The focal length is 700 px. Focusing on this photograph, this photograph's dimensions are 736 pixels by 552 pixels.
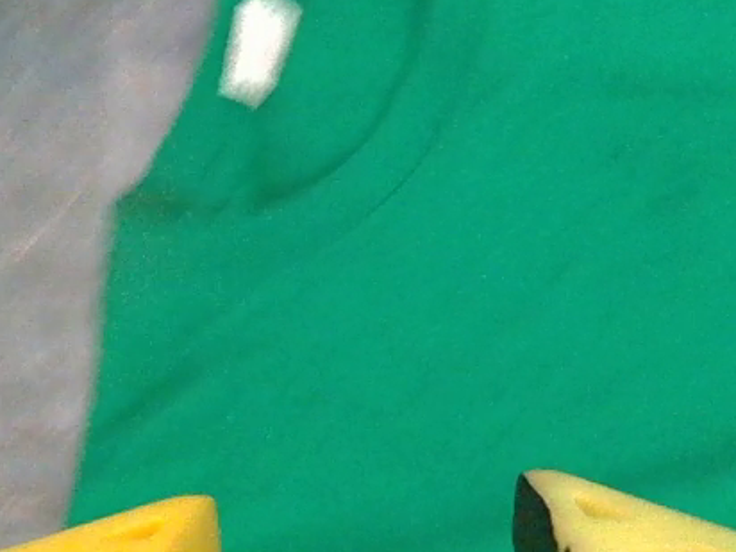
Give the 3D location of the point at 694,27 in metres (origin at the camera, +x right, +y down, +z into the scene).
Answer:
(0.117, -0.089, 0.250)

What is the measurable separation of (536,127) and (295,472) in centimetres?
14.8

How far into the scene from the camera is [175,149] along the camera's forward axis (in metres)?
0.25

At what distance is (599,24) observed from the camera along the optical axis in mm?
249

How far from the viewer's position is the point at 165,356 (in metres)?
0.25

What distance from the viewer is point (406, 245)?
0.25m

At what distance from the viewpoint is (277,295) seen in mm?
248

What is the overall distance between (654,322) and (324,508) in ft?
0.43

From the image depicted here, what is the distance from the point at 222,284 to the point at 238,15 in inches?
3.81

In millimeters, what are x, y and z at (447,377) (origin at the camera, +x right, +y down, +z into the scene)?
(28, 36, 249)

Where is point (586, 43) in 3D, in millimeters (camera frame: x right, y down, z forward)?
(78, -83, 248)

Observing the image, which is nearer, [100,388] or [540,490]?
[540,490]

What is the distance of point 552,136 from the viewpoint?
0.25 metres

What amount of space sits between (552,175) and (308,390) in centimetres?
11.4

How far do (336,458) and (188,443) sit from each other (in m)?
0.05

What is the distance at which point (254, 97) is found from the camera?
24.7cm

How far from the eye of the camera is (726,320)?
0.800 feet

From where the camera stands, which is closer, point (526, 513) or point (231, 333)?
point (526, 513)

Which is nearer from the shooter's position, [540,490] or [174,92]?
[540,490]

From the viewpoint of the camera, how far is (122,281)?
0.810ft

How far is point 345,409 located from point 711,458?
0.419 ft
